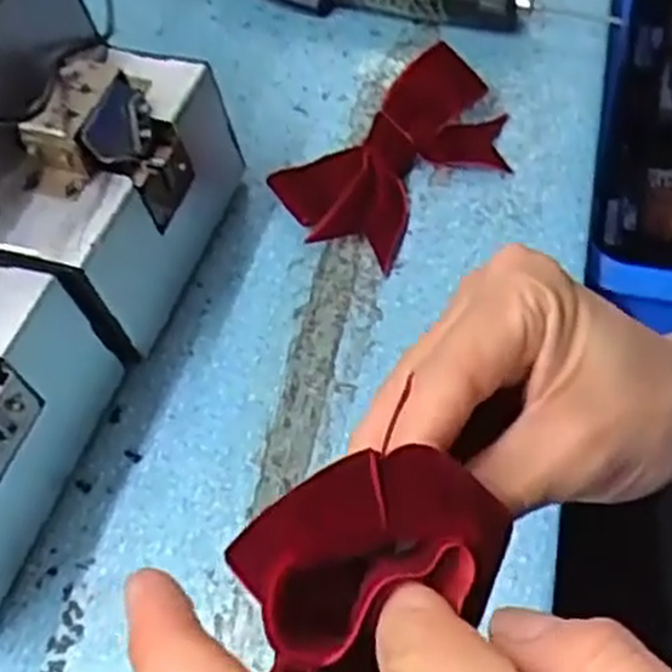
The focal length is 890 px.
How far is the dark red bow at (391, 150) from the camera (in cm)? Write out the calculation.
Edge pixels: (306, 239), (488, 91)
Physical span ≈ 12.2 cm
Span in the image = √((488 − 306)² + (239 − 91)²) = 235 px
Depth = focal length × physical span ÷ span in the image = 890 × 12.2 ÷ 235 = 46.2 cm
